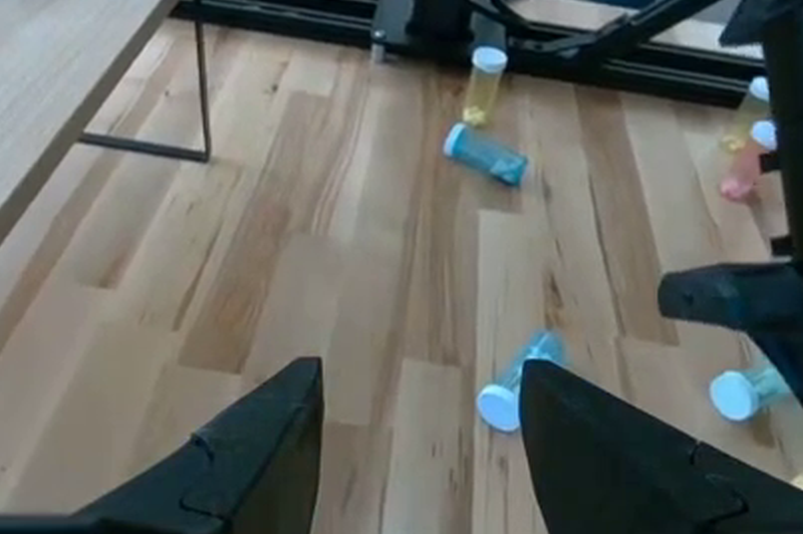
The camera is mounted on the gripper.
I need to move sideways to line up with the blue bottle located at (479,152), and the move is 2.7 in right.
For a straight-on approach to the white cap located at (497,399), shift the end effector 2.2 in right and 4.9 in down.
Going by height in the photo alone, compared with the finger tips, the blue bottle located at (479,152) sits higher.
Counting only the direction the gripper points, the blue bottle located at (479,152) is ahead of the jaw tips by 16.0 in.
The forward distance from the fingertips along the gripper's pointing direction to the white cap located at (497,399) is 8.3 in.
